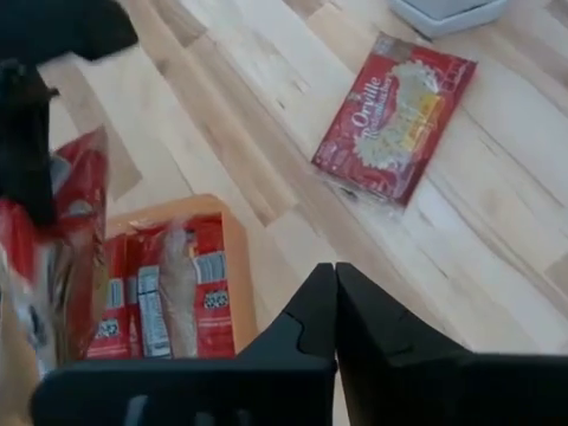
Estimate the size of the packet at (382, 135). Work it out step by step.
Actual span ≈ 16.5 cm
Endpoints: (353, 194), (427, 47)
Span in the image = sqrt((427 - 353)^2 + (194 - 47)^2) = 165 px
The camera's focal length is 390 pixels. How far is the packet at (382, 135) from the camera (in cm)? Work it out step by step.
Distance from the camera = focal length * actual span / span in the image = 390 * 16.5 / 165 = 39.0 cm
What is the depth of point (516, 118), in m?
0.358
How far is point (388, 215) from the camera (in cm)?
36.8
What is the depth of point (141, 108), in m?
0.483
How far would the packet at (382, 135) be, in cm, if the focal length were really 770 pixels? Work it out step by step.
Distance from the camera = focal length * actual span / span in the image = 770 * 16.5 / 165 = 77.0 cm
